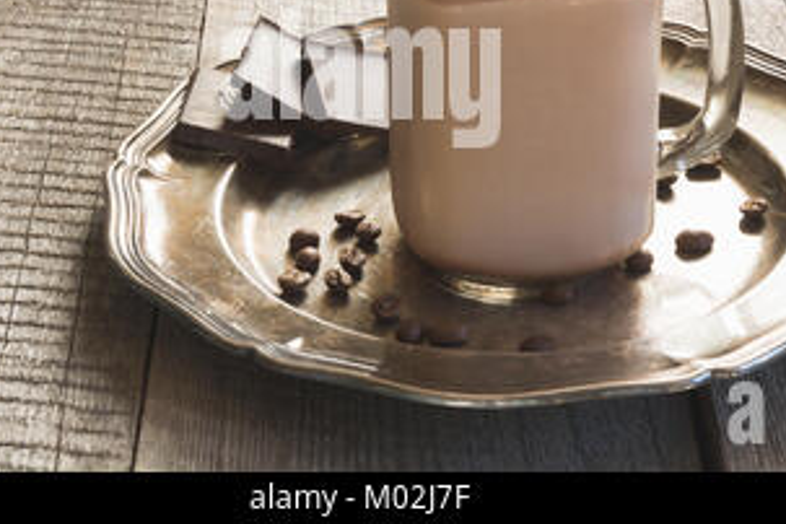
**Judging from the image, how far is the glass jar handle located at [719, 53] from the dark chocolate piece located at [221, 128]? [centimeters]**
Looks like 15.6 centimeters.

